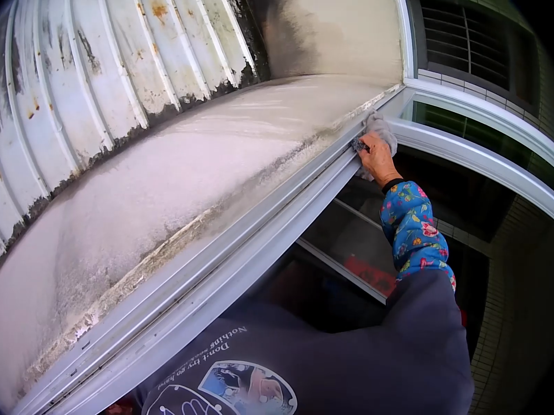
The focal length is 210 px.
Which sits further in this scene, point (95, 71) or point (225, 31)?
point (225, 31)

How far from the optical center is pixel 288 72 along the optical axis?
1.296m

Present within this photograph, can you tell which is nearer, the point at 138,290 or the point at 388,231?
the point at 138,290

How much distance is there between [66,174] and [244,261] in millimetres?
1162

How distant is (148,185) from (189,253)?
0.202 meters

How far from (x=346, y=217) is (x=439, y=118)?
4.159ft

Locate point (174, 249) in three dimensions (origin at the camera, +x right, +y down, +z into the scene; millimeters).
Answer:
(-126, 52, 239)

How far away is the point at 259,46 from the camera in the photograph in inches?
50.07

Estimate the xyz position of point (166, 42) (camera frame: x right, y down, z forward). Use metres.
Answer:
(-0.626, -0.997, 0.861)

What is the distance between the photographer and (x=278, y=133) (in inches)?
16.68

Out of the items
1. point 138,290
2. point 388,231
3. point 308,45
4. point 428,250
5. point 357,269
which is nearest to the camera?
point 138,290

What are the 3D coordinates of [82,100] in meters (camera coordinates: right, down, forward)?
(-0.993, -0.578, 0.653)

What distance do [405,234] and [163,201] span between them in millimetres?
405

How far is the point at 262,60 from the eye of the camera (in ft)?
4.382

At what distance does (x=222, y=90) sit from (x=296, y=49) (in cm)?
57.1

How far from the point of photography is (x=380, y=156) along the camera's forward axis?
40.3 cm

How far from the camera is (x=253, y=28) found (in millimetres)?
1181

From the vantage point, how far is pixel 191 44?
97.6 centimetres

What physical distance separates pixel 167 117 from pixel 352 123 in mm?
1040

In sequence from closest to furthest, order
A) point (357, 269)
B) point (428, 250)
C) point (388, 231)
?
point (428, 250) → point (388, 231) → point (357, 269)

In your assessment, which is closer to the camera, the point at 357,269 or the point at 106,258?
the point at 106,258

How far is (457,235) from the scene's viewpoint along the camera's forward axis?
4.641 ft

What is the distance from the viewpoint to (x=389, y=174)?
1.288 ft
